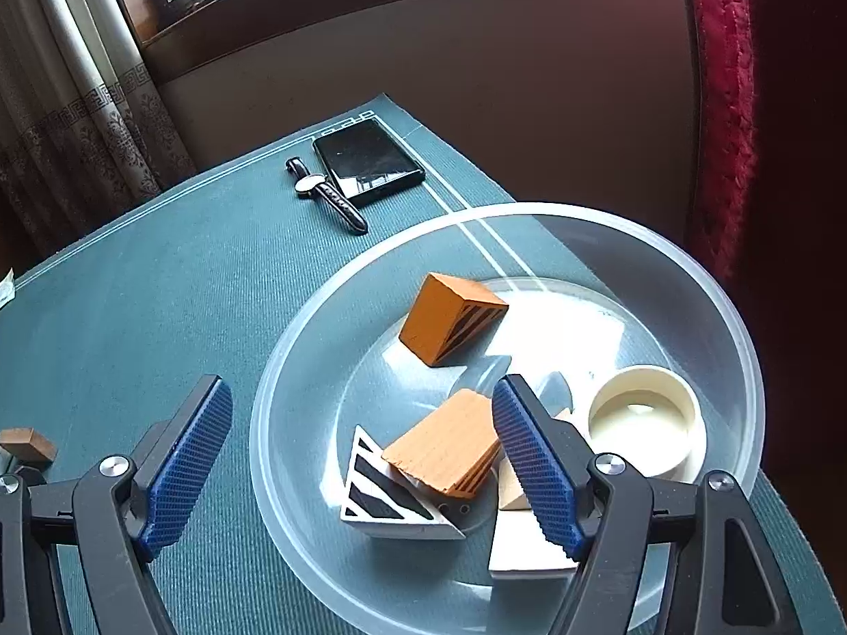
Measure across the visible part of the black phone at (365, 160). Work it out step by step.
Physical size: about 7.6 cm
Edges: (327, 175), (401, 148)
Apparent size = sqrt((401 - 327)^2 + (175 - 148)^2) = 79 px
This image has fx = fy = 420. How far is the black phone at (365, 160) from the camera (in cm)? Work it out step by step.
Depth = focal length * physical size / apparent size = 420 * 7.6 / 79 = 40.4 cm
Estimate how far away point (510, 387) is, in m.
0.10
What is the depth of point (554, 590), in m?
0.11
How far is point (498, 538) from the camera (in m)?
0.11
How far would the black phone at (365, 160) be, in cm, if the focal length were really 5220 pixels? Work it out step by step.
Depth = focal length * physical size / apparent size = 5220 * 7.6 / 79 = 502.2 cm
